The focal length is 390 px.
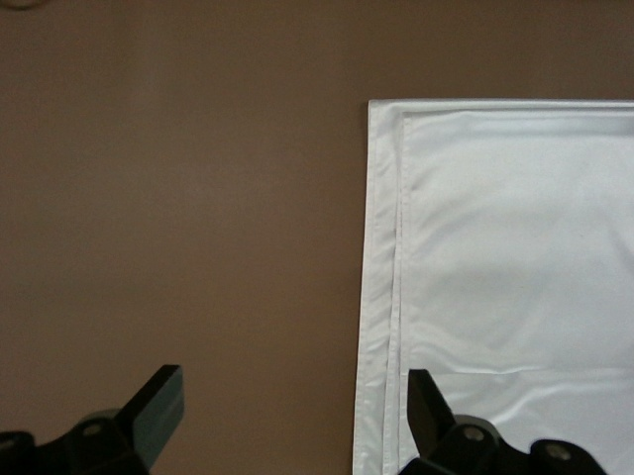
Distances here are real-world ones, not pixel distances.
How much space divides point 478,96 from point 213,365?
513 millimetres

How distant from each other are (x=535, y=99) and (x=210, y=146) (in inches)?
16.85

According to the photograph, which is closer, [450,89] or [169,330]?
[450,89]

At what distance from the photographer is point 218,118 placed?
510 millimetres

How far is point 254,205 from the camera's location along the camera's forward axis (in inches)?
20.45

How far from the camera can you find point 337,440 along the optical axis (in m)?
0.55

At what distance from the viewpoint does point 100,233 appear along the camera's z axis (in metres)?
0.53

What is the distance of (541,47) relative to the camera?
0.49 meters

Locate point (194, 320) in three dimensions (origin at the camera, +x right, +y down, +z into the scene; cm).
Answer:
(-17.6, 11.0, 53.8)

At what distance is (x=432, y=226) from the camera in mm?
511

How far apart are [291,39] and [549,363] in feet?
1.83

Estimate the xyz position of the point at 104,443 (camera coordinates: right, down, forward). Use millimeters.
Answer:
(-56, 52, 99)

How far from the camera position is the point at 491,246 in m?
0.51

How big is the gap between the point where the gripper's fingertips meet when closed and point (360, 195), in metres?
0.38

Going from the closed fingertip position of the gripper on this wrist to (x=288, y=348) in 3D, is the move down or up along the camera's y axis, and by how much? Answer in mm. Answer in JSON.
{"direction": "down", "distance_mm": 88}

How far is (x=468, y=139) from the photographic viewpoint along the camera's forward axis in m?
0.50

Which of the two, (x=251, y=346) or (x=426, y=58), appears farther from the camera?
(x=251, y=346)

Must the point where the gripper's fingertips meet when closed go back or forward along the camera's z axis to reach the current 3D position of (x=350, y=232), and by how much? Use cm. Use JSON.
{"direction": "forward", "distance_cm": 35.4}

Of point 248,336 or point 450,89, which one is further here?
point 248,336

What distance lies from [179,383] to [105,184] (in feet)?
1.53

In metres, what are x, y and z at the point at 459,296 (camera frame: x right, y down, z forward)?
(0.189, 0.074, 0.520)

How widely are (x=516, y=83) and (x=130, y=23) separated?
51.1cm

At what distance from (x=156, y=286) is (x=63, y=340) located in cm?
16.0

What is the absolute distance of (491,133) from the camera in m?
0.49

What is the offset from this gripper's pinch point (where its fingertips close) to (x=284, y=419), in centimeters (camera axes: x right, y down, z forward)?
(-4.0, 19.2, 38.4)
